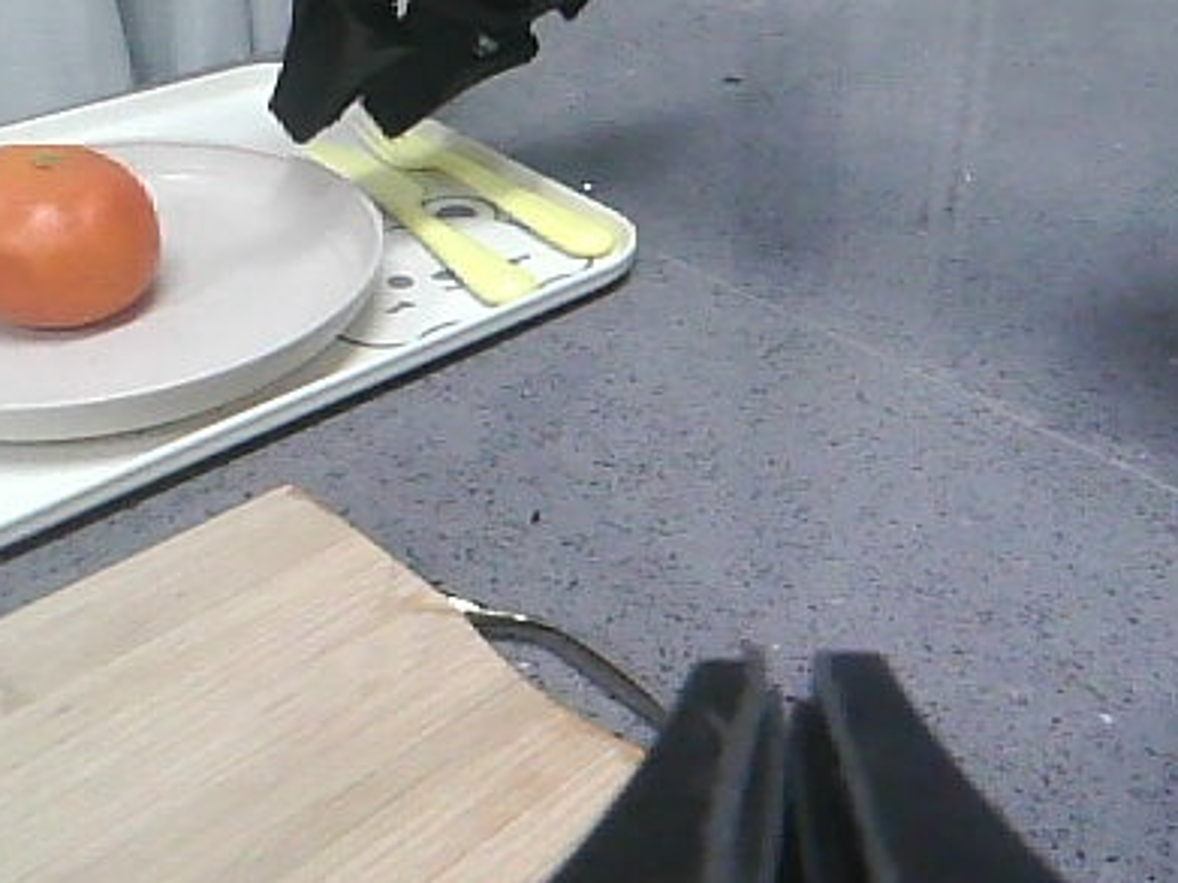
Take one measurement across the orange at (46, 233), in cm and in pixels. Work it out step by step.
Physical span ≈ 6.3 cm
Opposite edges: (46, 146), (46, 329)
Span in pixels = 329 - 146 = 183 px
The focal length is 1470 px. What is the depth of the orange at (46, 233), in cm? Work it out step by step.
Distance = focal length × physical span / span in pixels = 1470 × 6.3 / 183 = 50.6 cm
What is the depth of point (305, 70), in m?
0.546
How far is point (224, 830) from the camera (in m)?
0.340
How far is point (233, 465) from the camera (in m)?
0.480
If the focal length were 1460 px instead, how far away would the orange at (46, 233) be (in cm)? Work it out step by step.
Distance = focal length × physical span / span in pixels = 1460 × 6.3 / 183 = 50.3 cm
